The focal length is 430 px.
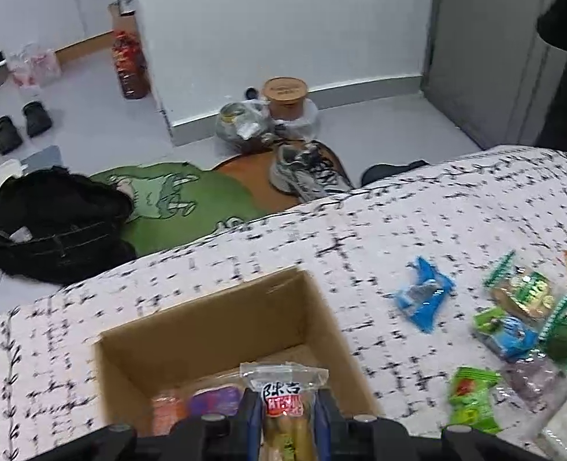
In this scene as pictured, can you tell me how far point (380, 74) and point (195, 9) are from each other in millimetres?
690

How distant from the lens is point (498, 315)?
0.338 m

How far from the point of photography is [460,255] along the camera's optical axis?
40.2 cm

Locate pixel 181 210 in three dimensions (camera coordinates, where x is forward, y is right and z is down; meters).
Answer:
(1.137, -0.273, -0.057)

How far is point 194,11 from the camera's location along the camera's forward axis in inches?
44.32

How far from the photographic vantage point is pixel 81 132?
1.501 m

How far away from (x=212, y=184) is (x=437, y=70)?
2.962 feet

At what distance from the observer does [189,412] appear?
296 millimetres

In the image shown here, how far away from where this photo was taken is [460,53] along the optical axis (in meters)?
1.260

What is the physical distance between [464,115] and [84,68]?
1.774m

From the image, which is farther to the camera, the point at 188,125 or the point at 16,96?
the point at 16,96

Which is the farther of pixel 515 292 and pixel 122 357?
pixel 515 292

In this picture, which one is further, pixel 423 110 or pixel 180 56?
pixel 423 110

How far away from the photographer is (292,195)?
1.127 m

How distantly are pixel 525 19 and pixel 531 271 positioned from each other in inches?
37.76

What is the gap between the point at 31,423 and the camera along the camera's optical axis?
1.022ft

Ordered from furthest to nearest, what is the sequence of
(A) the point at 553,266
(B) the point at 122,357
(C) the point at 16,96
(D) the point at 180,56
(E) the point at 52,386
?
(C) the point at 16,96 > (D) the point at 180,56 > (A) the point at 553,266 > (E) the point at 52,386 > (B) the point at 122,357

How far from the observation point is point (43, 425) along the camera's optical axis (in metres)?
0.310

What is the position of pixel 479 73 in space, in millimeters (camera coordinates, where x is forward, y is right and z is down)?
(1203, 612, -522)

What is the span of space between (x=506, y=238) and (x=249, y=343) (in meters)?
0.277

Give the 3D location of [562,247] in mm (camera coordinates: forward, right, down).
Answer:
(396, 303, 7)

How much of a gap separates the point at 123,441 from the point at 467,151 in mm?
1407

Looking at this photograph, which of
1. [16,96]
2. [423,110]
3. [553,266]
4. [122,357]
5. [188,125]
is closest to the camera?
[122,357]
